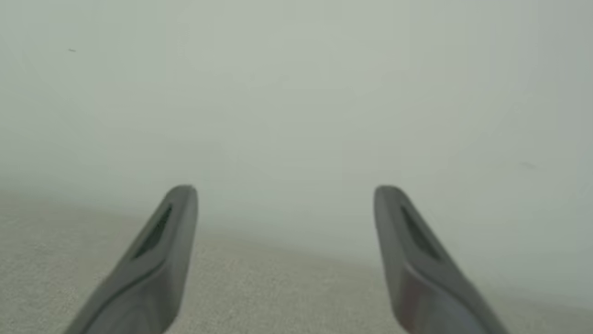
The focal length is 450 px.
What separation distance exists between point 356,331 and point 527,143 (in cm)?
33.6

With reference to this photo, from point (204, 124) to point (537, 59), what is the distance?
1.417 ft

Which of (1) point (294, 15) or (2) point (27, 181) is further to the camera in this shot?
(2) point (27, 181)

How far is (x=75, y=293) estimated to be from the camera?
0.388 meters

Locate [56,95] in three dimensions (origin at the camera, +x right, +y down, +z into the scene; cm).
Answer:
(-38.7, -11.5, 70.1)

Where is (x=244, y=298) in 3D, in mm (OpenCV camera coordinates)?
(-47, 117, 395)

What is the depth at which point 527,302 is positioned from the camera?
16.99 inches

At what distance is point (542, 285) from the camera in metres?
0.604

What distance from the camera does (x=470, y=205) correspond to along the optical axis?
59.3 cm

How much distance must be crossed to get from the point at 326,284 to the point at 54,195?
23.09 inches

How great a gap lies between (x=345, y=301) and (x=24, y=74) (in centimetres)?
63.2

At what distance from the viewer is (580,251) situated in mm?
576

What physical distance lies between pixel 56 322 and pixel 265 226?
36.4 centimetres

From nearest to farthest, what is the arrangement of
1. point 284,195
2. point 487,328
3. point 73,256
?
point 487,328 < point 73,256 < point 284,195

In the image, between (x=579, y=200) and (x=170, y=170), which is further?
(x=170, y=170)

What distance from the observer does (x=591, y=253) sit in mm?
573

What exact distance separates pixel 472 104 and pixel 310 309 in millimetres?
325

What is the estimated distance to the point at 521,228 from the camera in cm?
58.7

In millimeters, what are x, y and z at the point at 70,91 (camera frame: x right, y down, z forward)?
(-358, -120, 690)

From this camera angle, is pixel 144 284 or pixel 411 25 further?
pixel 411 25

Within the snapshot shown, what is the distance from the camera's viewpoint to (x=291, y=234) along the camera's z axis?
67.5 cm

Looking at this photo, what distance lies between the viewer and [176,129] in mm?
662

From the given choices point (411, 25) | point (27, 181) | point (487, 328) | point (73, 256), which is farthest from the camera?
point (27, 181)
